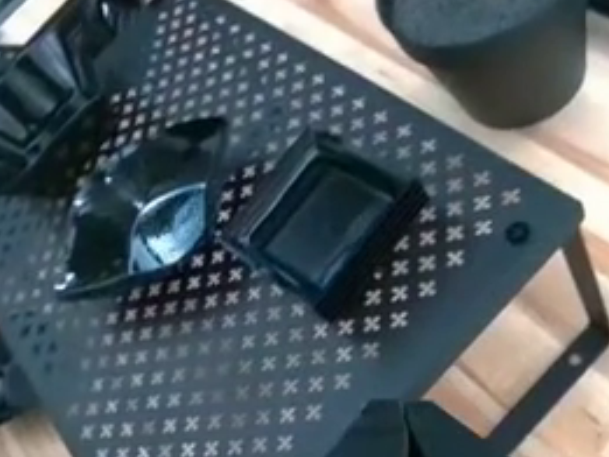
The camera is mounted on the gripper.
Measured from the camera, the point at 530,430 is 374 millimeters away.
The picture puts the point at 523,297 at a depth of 411 millimeters.
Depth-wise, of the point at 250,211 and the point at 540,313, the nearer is the point at 250,211.
